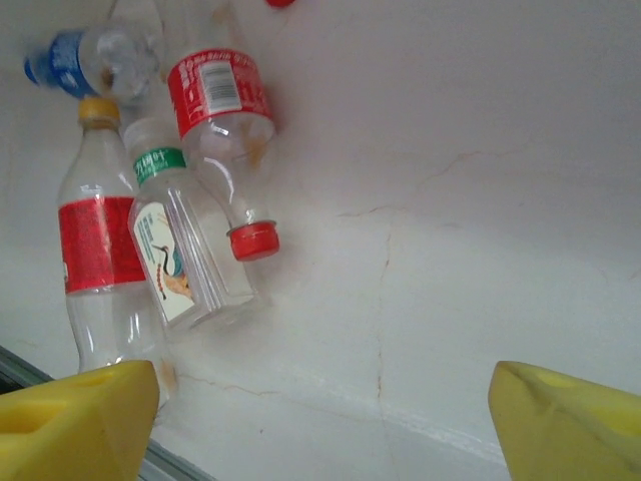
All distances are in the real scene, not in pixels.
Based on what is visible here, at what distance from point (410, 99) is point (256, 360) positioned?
0.205m

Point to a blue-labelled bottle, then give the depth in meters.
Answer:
(72,60), 0.299 meters

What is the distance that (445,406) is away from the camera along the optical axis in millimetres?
224

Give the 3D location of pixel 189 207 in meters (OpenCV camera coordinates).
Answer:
(-0.083, -0.021, 0.252)

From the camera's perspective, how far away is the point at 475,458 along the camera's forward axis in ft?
0.707

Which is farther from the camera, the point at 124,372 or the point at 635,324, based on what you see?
the point at 635,324

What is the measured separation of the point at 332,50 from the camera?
0.872 ft

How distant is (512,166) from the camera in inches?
8.41

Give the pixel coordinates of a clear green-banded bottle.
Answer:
(185,266)

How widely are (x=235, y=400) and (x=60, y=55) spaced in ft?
0.981

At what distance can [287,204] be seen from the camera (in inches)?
10.91

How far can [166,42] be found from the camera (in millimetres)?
263

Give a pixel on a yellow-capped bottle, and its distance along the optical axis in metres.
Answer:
[100,251], 0.273 metres

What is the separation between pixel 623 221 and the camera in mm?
190

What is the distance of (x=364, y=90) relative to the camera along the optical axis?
0.254 m

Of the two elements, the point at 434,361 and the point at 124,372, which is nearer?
the point at 124,372

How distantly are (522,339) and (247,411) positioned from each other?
0.630 feet

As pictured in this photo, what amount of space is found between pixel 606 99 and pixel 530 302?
10.9cm

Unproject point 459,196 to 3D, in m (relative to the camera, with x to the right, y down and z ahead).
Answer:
(0.081, -0.025, 0.226)

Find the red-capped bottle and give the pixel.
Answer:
(222, 110)

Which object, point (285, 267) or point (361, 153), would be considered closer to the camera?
point (361, 153)
